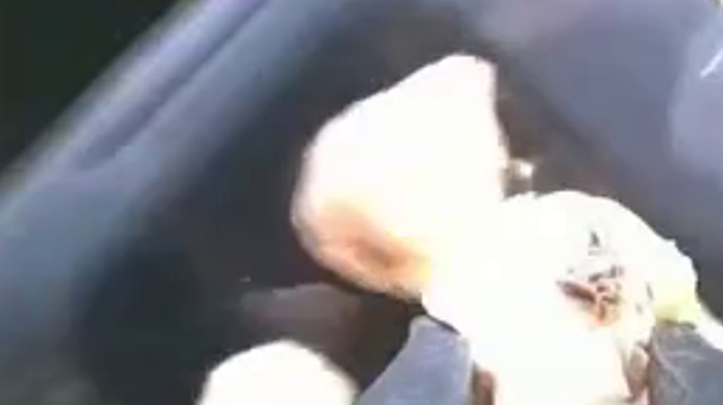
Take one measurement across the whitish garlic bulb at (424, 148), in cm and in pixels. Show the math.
True size ≈ 6.4 cm
Edges: (324, 263), (493, 70)
Size in pixels = √((493 − 324)² + (263 − 70)²) = 257 px
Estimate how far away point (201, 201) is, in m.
0.213
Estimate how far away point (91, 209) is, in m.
0.204
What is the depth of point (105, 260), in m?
0.204
